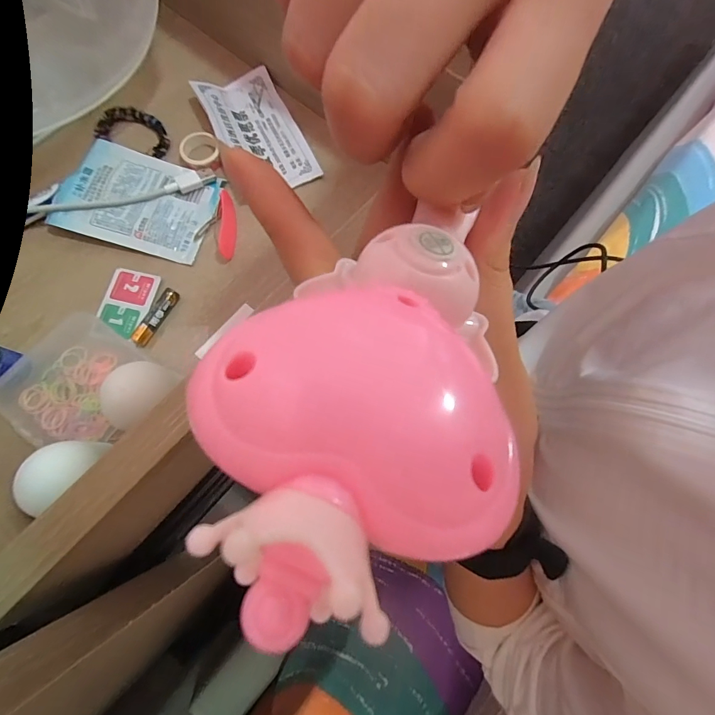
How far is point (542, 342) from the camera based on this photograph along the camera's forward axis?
0.869 ft

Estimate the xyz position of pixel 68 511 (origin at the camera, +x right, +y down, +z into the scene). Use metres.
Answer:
(-0.111, 0.059, 0.142)

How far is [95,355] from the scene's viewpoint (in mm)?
245

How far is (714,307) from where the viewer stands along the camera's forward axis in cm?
17.5

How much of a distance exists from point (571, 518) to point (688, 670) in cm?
6.1

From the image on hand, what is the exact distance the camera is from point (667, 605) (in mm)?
137

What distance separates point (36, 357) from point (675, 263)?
395 millimetres

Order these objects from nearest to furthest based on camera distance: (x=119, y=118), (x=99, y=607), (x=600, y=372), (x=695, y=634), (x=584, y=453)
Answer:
(x=695, y=634) < (x=99, y=607) < (x=584, y=453) < (x=600, y=372) < (x=119, y=118)

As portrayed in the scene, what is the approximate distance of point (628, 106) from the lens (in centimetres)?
102.4

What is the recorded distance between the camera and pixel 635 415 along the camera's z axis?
6.49 inches

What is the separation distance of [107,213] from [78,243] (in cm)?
3.1

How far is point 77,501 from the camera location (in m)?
0.14

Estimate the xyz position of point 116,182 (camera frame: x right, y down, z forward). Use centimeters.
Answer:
(-17.8, -12.9, 27.5)

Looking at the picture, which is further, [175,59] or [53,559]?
[175,59]

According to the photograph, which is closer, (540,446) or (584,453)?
(584,453)

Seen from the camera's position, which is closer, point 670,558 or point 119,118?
point 670,558

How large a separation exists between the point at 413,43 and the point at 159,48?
1.265 ft

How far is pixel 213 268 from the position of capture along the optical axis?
27.3cm

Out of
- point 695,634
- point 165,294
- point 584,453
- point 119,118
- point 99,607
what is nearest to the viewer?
point 695,634

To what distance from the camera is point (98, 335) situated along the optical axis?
0.25 meters

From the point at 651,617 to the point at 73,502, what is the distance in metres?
0.22

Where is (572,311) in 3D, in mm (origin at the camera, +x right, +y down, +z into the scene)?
(149, -31, 257)

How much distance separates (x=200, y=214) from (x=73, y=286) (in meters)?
0.10
